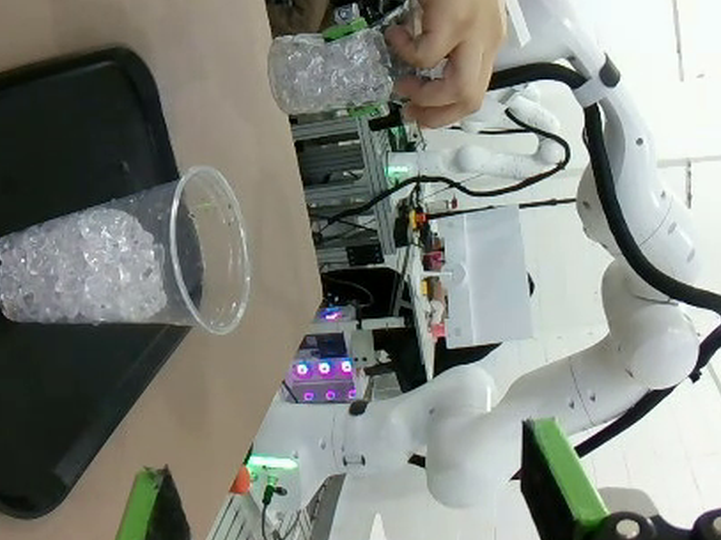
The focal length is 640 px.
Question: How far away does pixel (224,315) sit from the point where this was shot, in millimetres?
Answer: 353 millimeters.

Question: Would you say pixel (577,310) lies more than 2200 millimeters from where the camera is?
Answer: Yes.

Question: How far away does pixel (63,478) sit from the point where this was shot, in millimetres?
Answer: 399 millimeters.

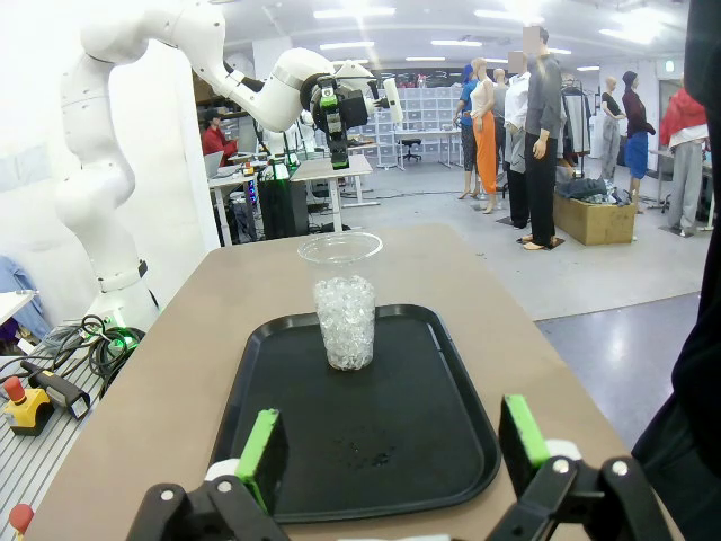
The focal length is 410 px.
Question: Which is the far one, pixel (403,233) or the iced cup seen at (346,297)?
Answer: Pixel (403,233).

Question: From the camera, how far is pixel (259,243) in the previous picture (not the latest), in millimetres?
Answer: 809 millimeters.

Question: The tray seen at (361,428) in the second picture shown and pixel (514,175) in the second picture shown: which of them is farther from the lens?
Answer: Pixel (514,175) in the second picture shown.

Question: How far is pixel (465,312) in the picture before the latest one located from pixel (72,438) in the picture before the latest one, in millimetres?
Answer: 2376 millimeters.

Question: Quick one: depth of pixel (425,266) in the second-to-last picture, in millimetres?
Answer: 2944 millimeters.

